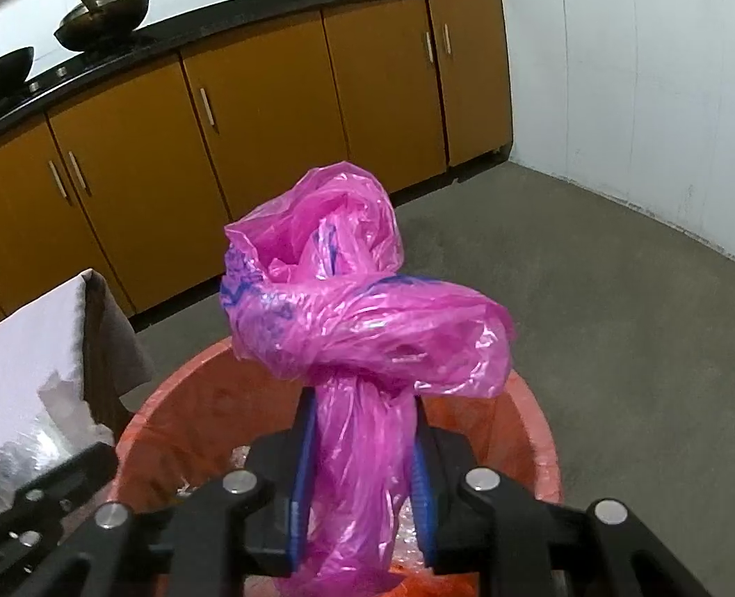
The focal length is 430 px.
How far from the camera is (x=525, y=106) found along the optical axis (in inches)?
57.42

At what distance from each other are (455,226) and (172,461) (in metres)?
1.206

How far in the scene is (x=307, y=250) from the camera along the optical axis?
128 mm

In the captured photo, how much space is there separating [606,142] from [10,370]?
161.7cm

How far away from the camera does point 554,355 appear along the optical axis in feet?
2.858

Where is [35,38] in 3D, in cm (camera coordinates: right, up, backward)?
(-118.8, 93.5, -96.2)

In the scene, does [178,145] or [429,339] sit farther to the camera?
[178,145]

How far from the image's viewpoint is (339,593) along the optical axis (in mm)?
95

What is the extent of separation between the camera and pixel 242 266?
5.08 inches

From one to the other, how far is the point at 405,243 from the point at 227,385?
1051 millimetres

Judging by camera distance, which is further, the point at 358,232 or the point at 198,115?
the point at 198,115

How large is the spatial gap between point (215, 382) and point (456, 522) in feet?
0.915

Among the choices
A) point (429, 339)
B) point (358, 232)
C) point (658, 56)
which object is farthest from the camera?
point (658, 56)

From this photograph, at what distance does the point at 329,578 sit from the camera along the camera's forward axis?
3.63 inches

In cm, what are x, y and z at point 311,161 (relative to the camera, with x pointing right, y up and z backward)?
(-16.6, 41.3, -123.1)

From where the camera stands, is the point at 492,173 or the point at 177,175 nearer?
the point at 177,175

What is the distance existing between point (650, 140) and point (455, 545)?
145.2 cm

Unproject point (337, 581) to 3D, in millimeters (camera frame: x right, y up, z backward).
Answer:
(-7, -73, -93)

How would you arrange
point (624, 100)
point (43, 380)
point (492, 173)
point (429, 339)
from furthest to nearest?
1. point (492, 173)
2. point (624, 100)
3. point (43, 380)
4. point (429, 339)

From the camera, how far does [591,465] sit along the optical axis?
0.654m

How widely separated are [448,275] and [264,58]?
786 millimetres

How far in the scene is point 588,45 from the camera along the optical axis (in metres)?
1.085

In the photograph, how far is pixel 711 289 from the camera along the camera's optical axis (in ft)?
2.963
